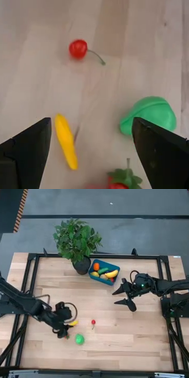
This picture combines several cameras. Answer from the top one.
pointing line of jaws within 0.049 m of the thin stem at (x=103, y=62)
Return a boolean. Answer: True
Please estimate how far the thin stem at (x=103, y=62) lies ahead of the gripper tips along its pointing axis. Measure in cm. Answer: 15.0 cm.
